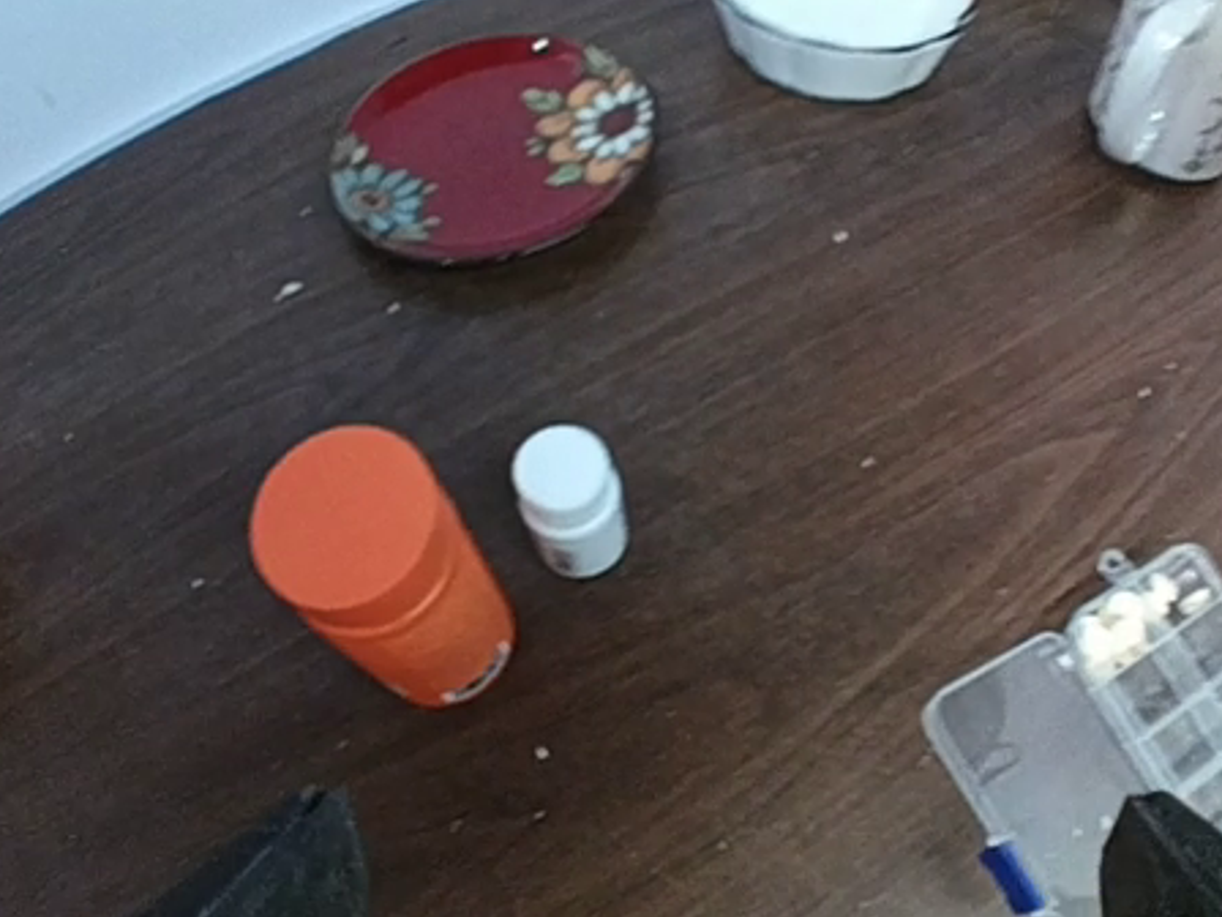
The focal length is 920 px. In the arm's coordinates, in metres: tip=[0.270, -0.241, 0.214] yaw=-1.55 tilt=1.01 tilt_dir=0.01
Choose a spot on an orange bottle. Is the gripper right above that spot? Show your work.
Orange bottle: at (364, 544)
Where the gripper would land: (725, 902)
Error right in the image ~ -0.090 m
Error up in the image ~ 0.077 m
Image right, in the arm's axes = (cos(yaw), sin(yaw)) = (cos(-1.55), sin(-1.55)) = (0.021, -1.000)
Image up, in the arm's axes = (-sin(yaw), cos(yaw)) = (1.000, 0.021)
Move = error right * image right + error up * image up = -0.090 * (0.021, -1.000) + 0.077 * (1.000, 0.021) = (0.075, 0.092) m
Target = tip + move = (0.270, -0.241) + (0.075, 0.092) = (0.345, -0.149) m
Distance to move = sqrt(0.075**2 + 0.092**2) = 0.119 m
Lined up (within 0.02 m)? 0.119 >= 0.02, so no
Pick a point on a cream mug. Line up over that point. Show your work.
Cream mug: at (1220, 6)
Where the gripper would land: (725, 902)
Error right in the image ~ 0.216 m
Error up in the image ~ 0.324 m
Image right, in the arm's axes = (cos(yaw), sin(yaw)) = (cos(-1.55), sin(-1.55)) = (0.021, -1.000)
Image up, in the arm's axes = (-sin(yaw), cos(yaw)) = (1.000, 0.021)
Move = error right * image right + error up * image up = 0.216 * (0.021, -1.000) + 0.324 * (1.000, 0.021) = (0.329, -0.209) m
Target = tip + move = (0.270, -0.241) + (0.329, -0.209) = (0.599, -0.450) m
Distance to move = sqrt(0.329**2 + (-0.209)**2) = 0.390 m
Lined up already (within 0.02 m)? 0.390 >= 0.02, so no
